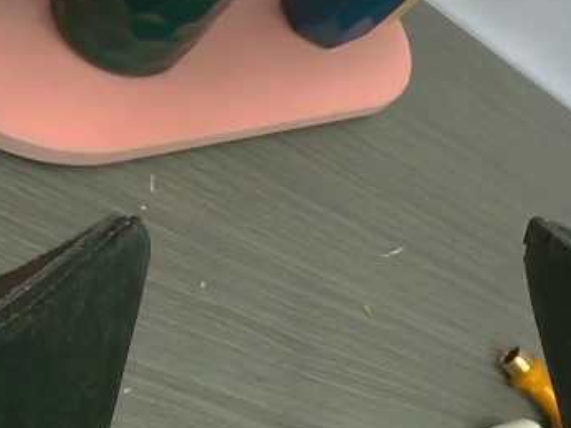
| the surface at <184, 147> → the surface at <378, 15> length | 17.0 cm. |
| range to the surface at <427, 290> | 48.2 cm. |
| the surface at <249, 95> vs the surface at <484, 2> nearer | The surface at <249, 95>. |
